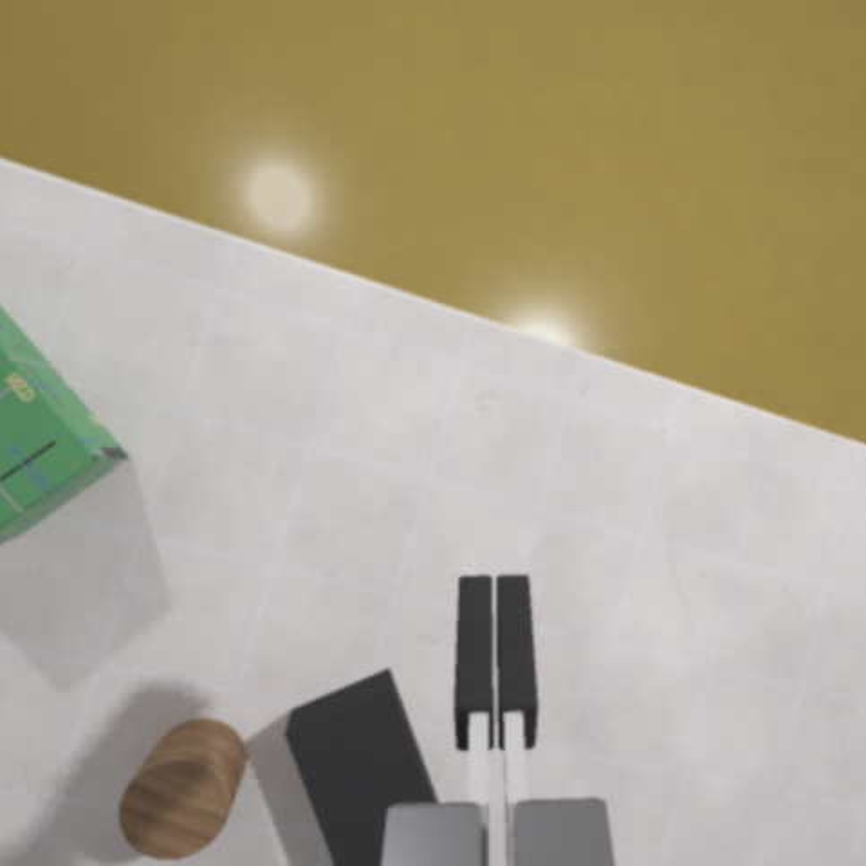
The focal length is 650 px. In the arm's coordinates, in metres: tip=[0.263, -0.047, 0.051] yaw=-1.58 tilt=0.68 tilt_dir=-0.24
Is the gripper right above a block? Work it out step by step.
Block: pixel (358, 765)
Where the gripper would land if lowered vertically: (438, 530)
Gap right in the image ≈ -0.028 m
Gap up in the image ≈ -0.073 m
Image right, in the arm's axes = (cos(yaw), sin(yaw)) = (cos(-1.58), sin(-1.58)) = (-0.009, -1.000)
Image up, in the arm's axes = (-sin(yaw), cos(yaw)) = (1.000, -0.009)
Move = gap right × image right + gap up × image up = -0.028 × (-0.009, -1.000) + (-0.073) × (1.000, -0.009) = (-0.073, 0.029) m
Target = tip + move = (0.263, -0.047) + (-0.073, 0.029) = (0.190, -0.018) m
Length of the move = √((-0.073)² + 0.029²) = 0.079 m
Lined up (within 0.02 m)? 0.079 ≥ 0.02, so no
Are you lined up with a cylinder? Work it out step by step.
Cylinder: pixel (183, 789)
Where the gripper would land if lowered vertically: (438, 530)
Gap right in the image ≈ -0.078 m
Gap up in the image ≈ -0.070 m
Image right, in the arm's axes = (cos(yaw), sin(yaw)) = (cos(-1.58), sin(-1.58)) = (-0.009, -1.000)
Image up, in the arm's axes = (-sin(yaw), cos(yaw)) = (1.000, -0.009)
Move = gap right × image right + gap up × image up = -0.078 × (-0.009, -1.000) + (-0.070) × (1.000, -0.009) = (-0.069, 0.079) m
Target = tip + move = (0.263, -0.047) + (-0.069, 0.079) = (0.194, 0.032) m
Length of the move = √((-0.069)² + 0.079²) = 0.105 m
Lined up (within 0.02 m)? 0.105 ≥ 0.02, so no
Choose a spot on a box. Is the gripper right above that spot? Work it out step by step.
Box: pixel (8, 424)
Where the gripper would land if lowered vertically: (438, 530)
Gap right in the image ≈ -0.123 m
Gap up in the image ≈ 0.038 m
Image right, in the arm's axes = (cos(yaw), sin(yaw)) = (cos(-1.58), sin(-1.58)) = (-0.009, -1.000)
Image up, in the arm's axes = (-sin(yaw), cos(yaw)) = (1.000, -0.009)
Move = gap right × image right + gap up × image up = -0.123 × (-0.009, -1.000) + 0.038 × (1.000, -0.009) = (0.039, 0.123) m
Target = tip + move = (0.263, -0.047) + (0.039, 0.123) = (0.302, 0.076) m
Length of the move = √(0.039² + 0.123²) = 0.129 m
Lined up (within 0.02 m)? 0.129 ≥ 0.02, so no
